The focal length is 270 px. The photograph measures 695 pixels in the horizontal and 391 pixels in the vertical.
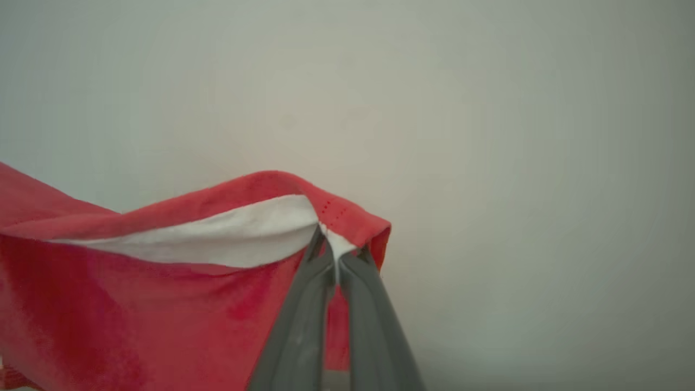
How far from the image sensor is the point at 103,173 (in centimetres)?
35.0

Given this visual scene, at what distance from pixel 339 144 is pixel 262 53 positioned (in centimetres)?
10.4

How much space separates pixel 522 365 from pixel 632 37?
326 millimetres

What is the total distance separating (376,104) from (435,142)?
0.198 feet

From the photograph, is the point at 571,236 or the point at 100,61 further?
the point at 100,61

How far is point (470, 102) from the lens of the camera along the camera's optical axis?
21.2 cm

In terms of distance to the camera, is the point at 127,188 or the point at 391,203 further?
the point at 127,188

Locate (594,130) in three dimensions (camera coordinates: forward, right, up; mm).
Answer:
(198, 190, 65)

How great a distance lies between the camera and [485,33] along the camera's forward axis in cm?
19.1

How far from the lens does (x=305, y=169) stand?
27.2 centimetres

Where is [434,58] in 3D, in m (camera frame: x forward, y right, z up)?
(0.206, 0.068, 0.122)

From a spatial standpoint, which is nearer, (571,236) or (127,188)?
(571,236)

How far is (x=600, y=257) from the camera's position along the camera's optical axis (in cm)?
23.4

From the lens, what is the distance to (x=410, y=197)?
257 mm

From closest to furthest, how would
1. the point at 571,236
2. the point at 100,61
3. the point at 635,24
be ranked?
1. the point at 635,24
2. the point at 571,236
3. the point at 100,61

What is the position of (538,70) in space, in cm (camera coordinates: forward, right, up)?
(19.2, 14.1, 10.7)

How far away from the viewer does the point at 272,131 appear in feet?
0.869

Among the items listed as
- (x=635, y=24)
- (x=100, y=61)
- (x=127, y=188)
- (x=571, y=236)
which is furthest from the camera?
(x=127, y=188)

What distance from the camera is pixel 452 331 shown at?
310 millimetres

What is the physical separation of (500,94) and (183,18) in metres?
0.288

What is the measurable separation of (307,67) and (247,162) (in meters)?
0.116

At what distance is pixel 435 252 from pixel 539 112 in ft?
0.488

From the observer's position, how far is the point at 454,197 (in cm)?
24.6
